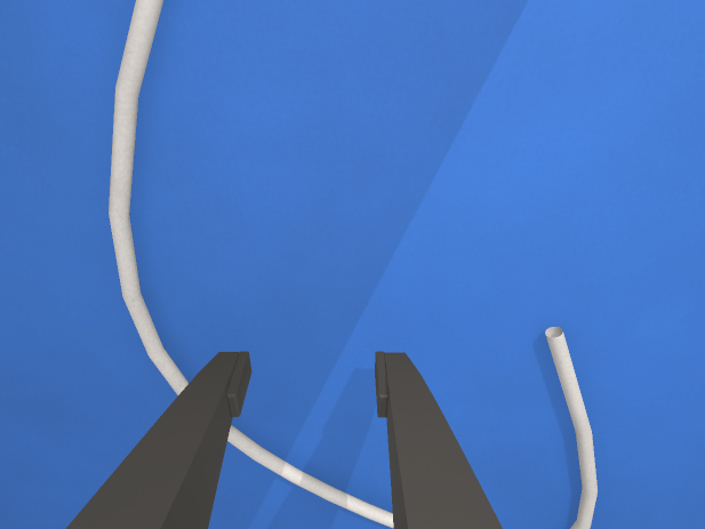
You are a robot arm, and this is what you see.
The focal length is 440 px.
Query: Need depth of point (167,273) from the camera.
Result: 0.114 meters
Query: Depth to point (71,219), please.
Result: 0.108 meters
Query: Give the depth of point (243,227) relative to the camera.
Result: 0.107 meters
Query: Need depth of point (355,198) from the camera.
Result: 0.103 meters
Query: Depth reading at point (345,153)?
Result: 0.098 meters
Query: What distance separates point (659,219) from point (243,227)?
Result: 0.099 meters
